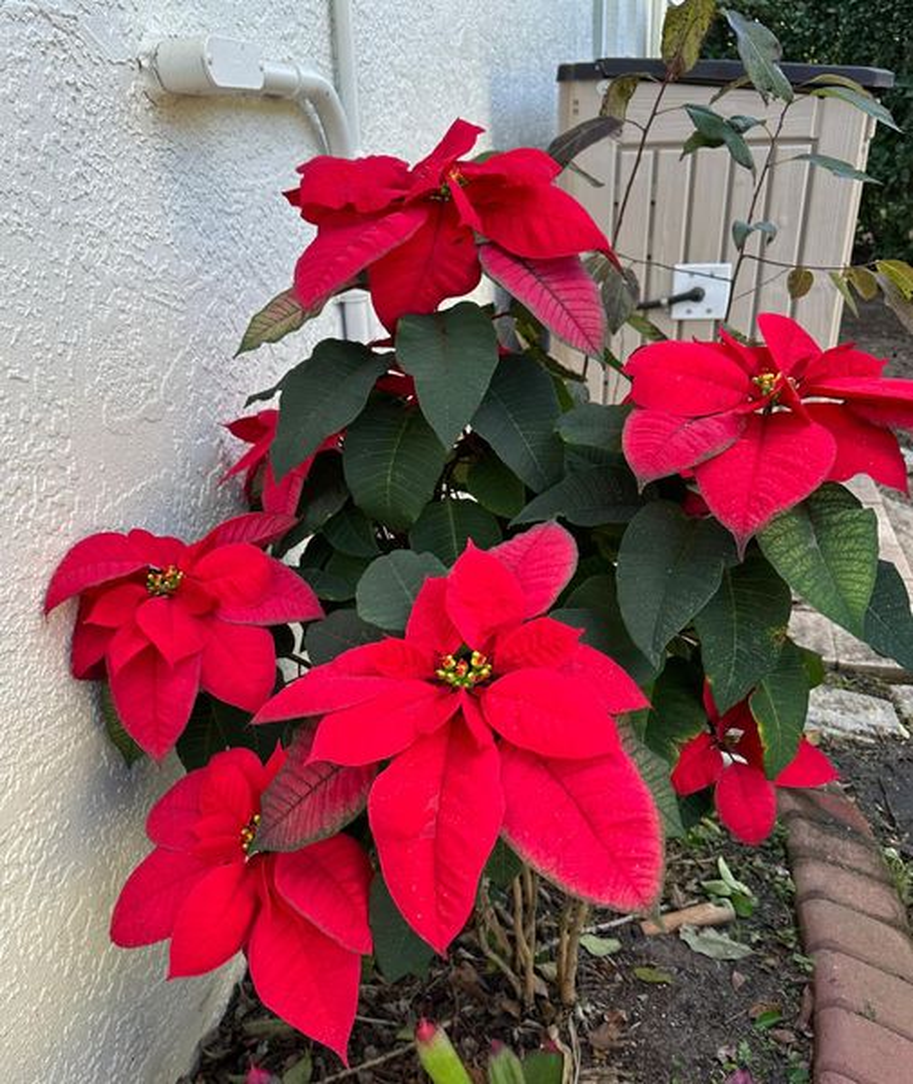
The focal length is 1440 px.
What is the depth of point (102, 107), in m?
1.287
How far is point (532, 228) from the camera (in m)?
1.253
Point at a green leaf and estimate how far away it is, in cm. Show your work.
Pixel: (668, 573)
Opposite edges: (644, 653), (684, 513)
Size in the image = √((684 - 644)² + (653 - 513)²) = 146 px
Actual size ≈ 12.0 cm
Depth = focal length · actual size / size in the image = 1440 · 12.0 / 146 = 118.4 cm
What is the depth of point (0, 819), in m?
1.199
